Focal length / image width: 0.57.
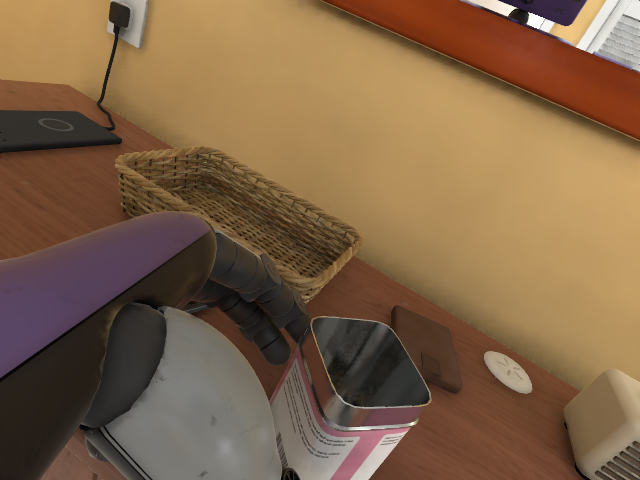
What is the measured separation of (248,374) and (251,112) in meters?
0.601

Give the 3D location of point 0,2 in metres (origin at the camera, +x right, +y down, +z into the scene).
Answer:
(-0.703, -0.523, 0.826)

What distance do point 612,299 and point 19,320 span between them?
652mm

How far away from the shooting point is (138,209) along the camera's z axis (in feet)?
1.490

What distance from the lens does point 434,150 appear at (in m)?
0.561

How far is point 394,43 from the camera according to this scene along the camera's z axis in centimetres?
54.1

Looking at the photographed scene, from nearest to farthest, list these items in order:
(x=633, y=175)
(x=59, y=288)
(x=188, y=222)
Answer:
1. (x=59, y=288)
2. (x=188, y=222)
3. (x=633, y=175)

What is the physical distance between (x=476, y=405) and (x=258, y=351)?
25.9cm

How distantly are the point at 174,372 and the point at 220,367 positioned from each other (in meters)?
0.015

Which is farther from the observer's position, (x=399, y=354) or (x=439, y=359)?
(x=439, y=359)

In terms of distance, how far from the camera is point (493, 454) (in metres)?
0.376

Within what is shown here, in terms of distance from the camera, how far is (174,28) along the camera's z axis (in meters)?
0.674

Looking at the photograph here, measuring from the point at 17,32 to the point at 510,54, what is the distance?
3.295 ft

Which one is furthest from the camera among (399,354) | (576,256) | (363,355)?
(576,256)

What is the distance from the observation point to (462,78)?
0.520m

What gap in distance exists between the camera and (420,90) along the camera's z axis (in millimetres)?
545

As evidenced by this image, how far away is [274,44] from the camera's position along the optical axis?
611 millimetres

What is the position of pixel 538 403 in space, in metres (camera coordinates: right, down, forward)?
(0.279, 0.209, 0.479)

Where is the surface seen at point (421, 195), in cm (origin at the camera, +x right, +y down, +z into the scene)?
(15.9, -7.0, 58.7)

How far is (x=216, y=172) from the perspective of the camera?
598 mm

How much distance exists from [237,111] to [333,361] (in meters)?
0.520

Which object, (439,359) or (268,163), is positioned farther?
(268,163)
